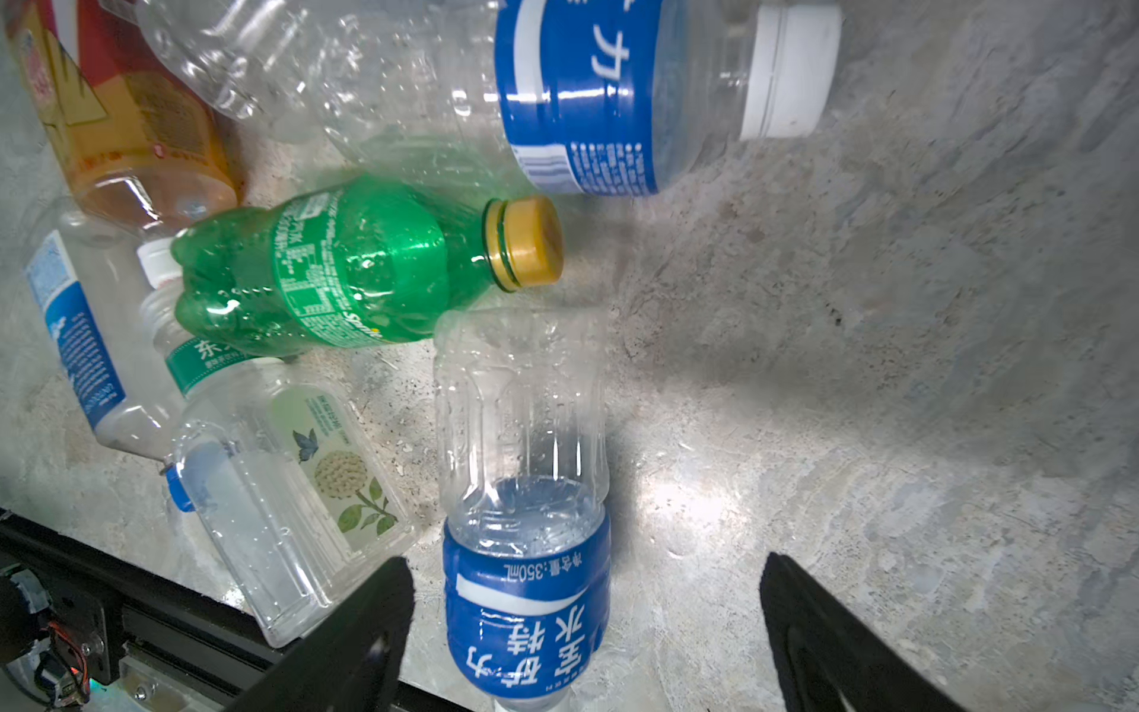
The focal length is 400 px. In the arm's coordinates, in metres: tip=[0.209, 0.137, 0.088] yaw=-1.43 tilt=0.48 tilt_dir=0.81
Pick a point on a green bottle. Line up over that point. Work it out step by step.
Green bottle: pixel (346, 268)
Spot straight below the gripper: (639, 455)
Offset right in the picture ≈ -0.091 m
Offset up in the picture ≈ 0.072 m
Picture right, in the arm's axes = (cos(yaw), sin(yaw)) = (cos(-1.43), sin(-1.43)) = (0.140, -0.990)
Picture up, in the arm's axes = (-sin(yaw), cos(yaw)) = (0.990, 0.140)
Move = offset right × picture right + offset up × picture up = -0.091 × (0.140, -0.990) + 0.072 × (0.990, 0.140) = (0.059, 0.100) m
Goal = tip + move = (0.209, 0.137) + (0.059, 0.100) = (0.268, 0.237) m
Distance to move = √(0.059² + 0.100²) = 0.116 m
Already lined up (within 0.02 m)? 0.116 ≥ 0.02, so no
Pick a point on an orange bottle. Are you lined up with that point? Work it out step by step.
Orange bottle: pixel (132, 137)
Spot straight below the gripper: (639, 455)
Offset right in the picture ≈ -0.222 m
Offset up in the picture ≈ 0.131 m
Picture right, in the arm's axes = (cos(yaw), sin(yaw)) = (cos(-1.43), sin(-1.43)) = (0.140, -0.990)
Picture up, in the arm's axes = (-sin(yaw), cos(yaw)) = (0.990, 0.140)
Move = offset right × picture right + offset up × picture up = -0.222 × (0.140, -0.990) + 0.131 × (0.990, 0.140) = (0.099, 0.238) m
Goal = tip + move = (0.209, 0.137) + (0.099, 0.238) = (0.308, 0.375) m
Distance to move = √(0.099² + 0.238²) = 0.258 m
Lined up (within 0.02 m)? 0.258 ≥ 0.02, so no
